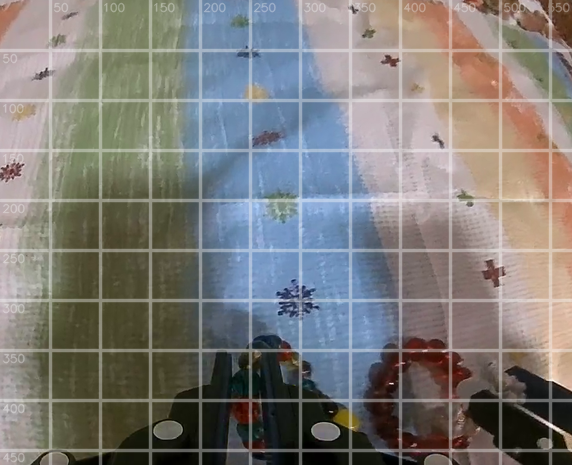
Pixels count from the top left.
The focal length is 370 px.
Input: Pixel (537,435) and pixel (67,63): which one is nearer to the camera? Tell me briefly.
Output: Of the two, pixel (537,435) and pixel (67,63), the one nearest the camera is pixel (537,435).
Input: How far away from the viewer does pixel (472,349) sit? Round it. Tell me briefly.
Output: From the viewpoint of this photo, pixel (472,349) is 0.20 meters away.
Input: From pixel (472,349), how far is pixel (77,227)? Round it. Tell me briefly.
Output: A string stretched from pixel (472,349) to pixel (77,227) would measure 0.25 meters.
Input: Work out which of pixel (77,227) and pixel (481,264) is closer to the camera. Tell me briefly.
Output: Comparing how far pixel (77,227) and pixel (481,264) are from the camera, the nearer is pixel (77,227).
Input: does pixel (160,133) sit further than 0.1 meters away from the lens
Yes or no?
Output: yes
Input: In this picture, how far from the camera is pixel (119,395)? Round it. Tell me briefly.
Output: In this image, the depth of pixel (119,395) is roughly 0.15 meters.
